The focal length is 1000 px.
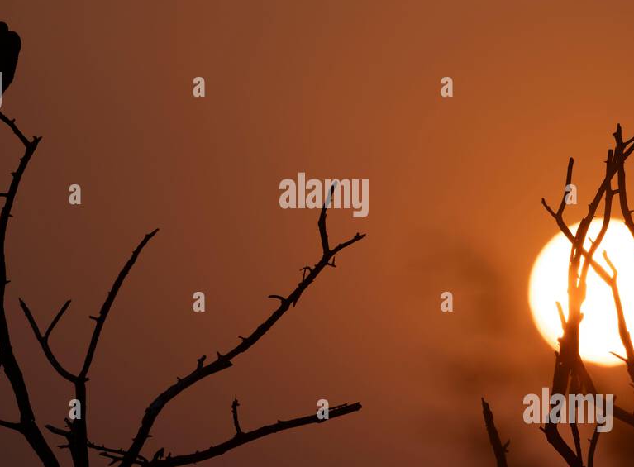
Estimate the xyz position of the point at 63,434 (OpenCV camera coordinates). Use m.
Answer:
(-0.61, 0.48, 2.39)

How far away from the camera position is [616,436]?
17.5m

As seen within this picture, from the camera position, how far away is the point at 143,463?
2454 mm

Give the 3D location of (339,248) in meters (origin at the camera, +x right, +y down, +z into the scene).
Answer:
(0.06, 0.04, 2.51)

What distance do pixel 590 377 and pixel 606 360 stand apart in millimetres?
13202

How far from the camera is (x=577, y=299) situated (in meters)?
2.24

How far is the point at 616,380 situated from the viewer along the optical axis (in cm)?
1530

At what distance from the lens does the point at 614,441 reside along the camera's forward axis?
17741mm

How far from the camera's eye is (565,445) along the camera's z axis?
2238 millimetres

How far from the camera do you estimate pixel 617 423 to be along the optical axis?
16.8 meters

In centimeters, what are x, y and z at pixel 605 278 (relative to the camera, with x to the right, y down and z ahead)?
(74, 12, 256)

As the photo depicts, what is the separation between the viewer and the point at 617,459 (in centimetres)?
1788

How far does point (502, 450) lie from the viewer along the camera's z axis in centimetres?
217
